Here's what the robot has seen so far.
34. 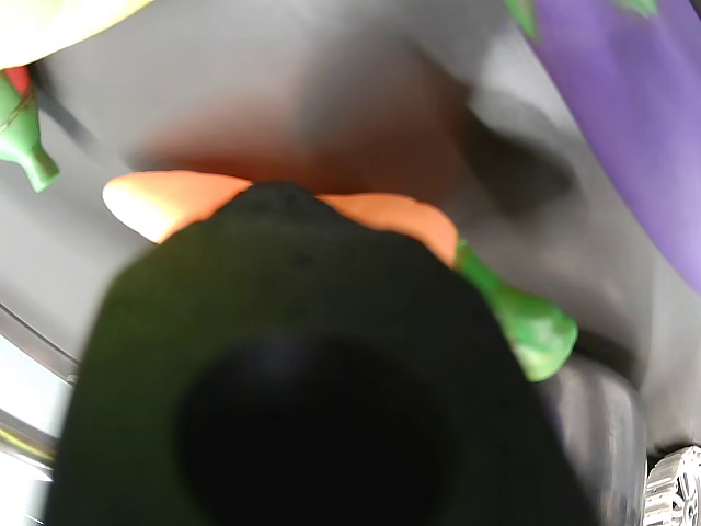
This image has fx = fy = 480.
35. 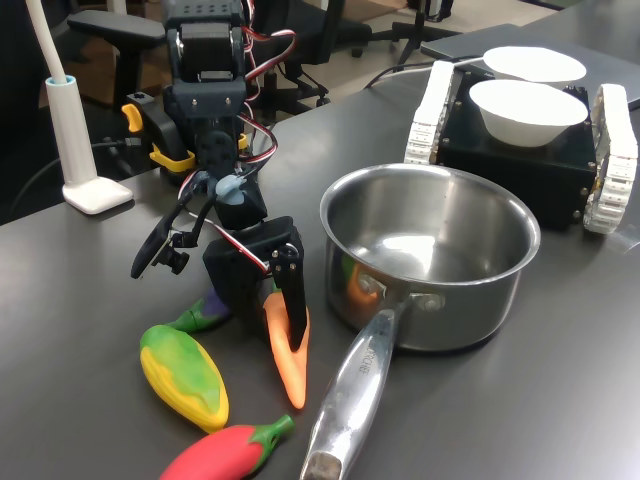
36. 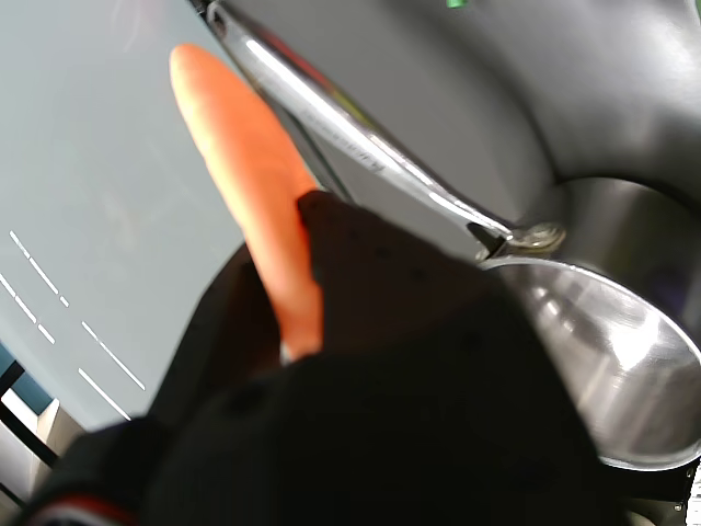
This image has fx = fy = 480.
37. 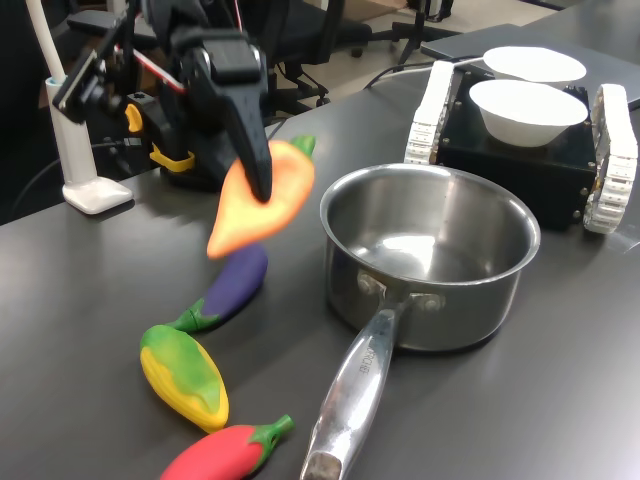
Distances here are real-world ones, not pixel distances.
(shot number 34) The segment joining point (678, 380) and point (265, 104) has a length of 218 mm.
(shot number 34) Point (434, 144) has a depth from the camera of 106 mm.
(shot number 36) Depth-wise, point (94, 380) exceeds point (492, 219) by 151 mm.
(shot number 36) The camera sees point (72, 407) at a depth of 383 mm.
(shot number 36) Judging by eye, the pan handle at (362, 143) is 244 mm from the camera.
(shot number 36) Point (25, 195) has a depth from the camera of 347 mm.
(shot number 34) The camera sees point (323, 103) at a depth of 103 mm.
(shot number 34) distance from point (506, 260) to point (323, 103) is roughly 70 mm
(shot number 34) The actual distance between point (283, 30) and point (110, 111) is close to 58 mm.
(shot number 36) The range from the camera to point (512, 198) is 347 mm.
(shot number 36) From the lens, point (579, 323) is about 355 mm away.
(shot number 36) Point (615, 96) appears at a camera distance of 216 mm.
